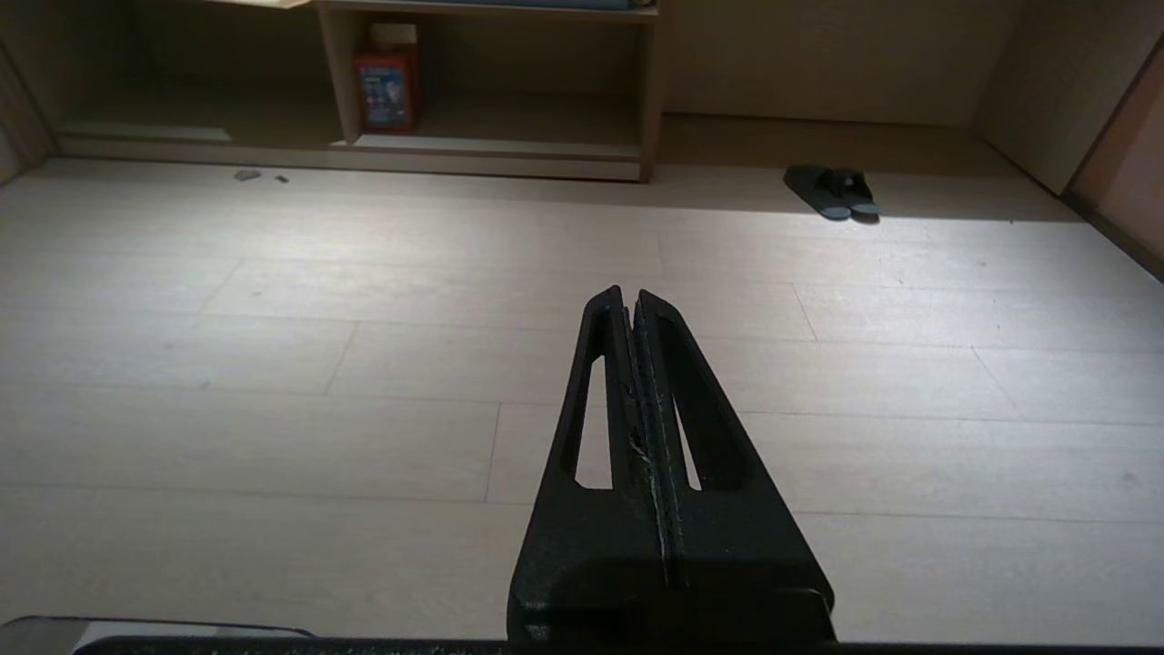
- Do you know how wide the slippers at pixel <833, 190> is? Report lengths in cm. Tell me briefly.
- Measured across, the slippers at pixel <833, 190> comes to 22 cm.
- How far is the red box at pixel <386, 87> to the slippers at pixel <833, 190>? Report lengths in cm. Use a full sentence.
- distance from the red box at pixel <386, 87> to the slippers at pixel <833, 190> is roughly 125 cm
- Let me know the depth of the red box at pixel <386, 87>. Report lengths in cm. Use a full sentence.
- Relative to the camera, the red box at pixel <386, 87> sits at a depth of 158 cm.
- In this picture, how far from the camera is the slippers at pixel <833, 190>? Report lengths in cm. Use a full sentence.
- Measured from the camera, the slippers at pixel <833, 190> are 161 cm away.
